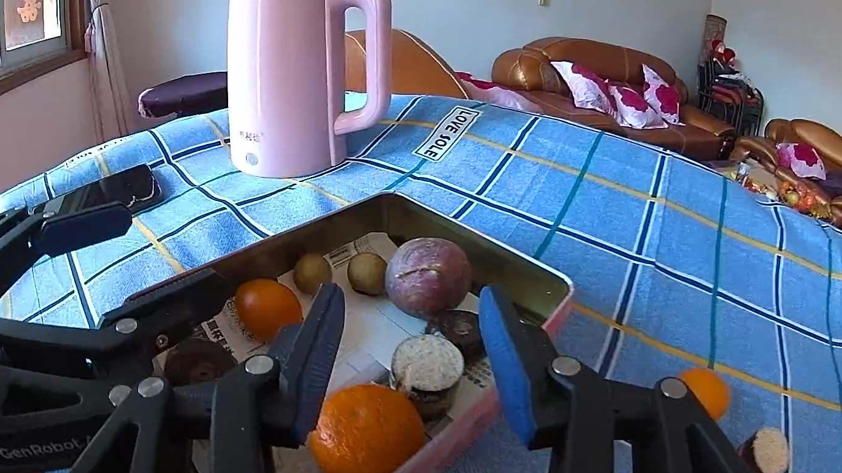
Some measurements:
<question>Advising a photographer using on-camera flash on two matching objects: which risks being underexposed, the brown-green round fruit at (x=365, y=269) or the orange fruit at (x=368, y=430)?</question>
<answer>the brown-green round fruit</answer>
<question>Cropping in from just one edge, from which edge, bottom or top, would the brown-green round fruit at (x=365, y=269) survive longer than the orange fruit at (x=368, y=430)?</question>
<answer>bottom</answer>
